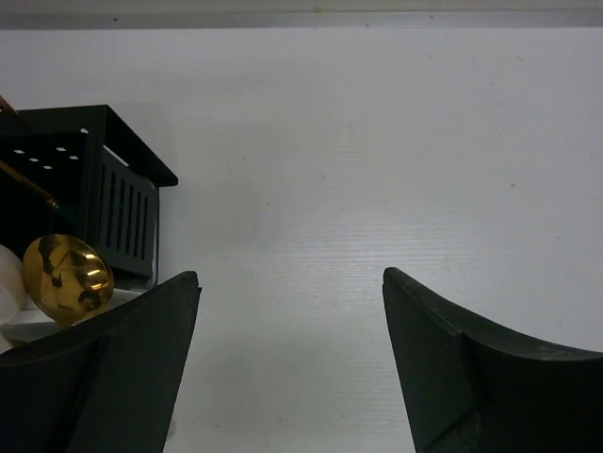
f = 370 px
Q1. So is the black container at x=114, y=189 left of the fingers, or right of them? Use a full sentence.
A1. Compared with the jaws, the black container at x=114, y=189 is off to the left.

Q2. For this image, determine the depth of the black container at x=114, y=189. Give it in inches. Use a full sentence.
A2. Measured from the camera, the black container at x=114, y=189 is 9.6 inches away.

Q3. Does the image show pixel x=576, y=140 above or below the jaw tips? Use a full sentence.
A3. Pixel x=576, y=140 appears above the jaw tips in the image.

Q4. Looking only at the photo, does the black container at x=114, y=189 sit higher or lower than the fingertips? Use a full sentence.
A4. In the photo, the black container at x=114, y=189 appears higher than the fingertips.

